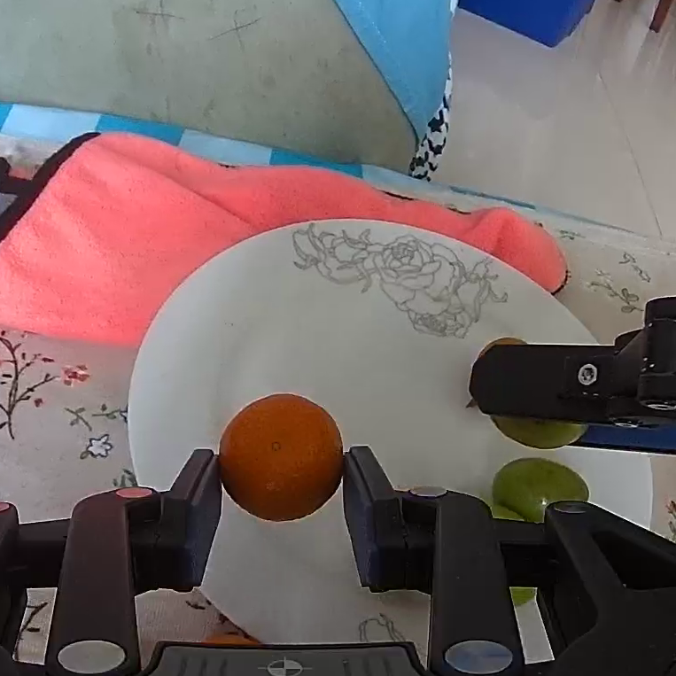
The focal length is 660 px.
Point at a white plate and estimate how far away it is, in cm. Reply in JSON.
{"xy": [367, 318], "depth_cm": 28.1}
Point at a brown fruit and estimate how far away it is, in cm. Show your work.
Pixel: (278, 454)
Opposite edges: (281, 394), (281, 521)
Size in pixels = 521 - 394 = 127 px
True size: about 2.9 cm
Distance = focal length * true size / size in pixels = 660 * 2.9 / 127 = 15.1 cm
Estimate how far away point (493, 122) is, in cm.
121.1
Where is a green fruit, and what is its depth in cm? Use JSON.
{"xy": [524, 486], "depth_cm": 21.0}
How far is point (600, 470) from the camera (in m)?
0.239
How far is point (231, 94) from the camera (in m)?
0.391
